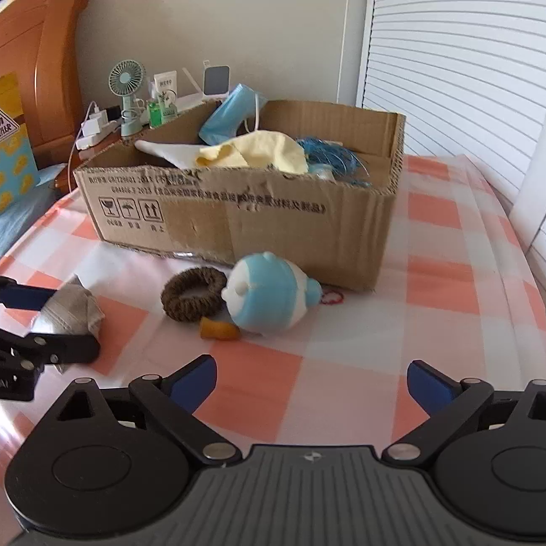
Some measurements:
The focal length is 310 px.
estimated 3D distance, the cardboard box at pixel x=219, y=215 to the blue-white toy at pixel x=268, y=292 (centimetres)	6.6
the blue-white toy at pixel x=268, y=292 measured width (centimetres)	4.5
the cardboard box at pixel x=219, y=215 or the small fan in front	cardboard box
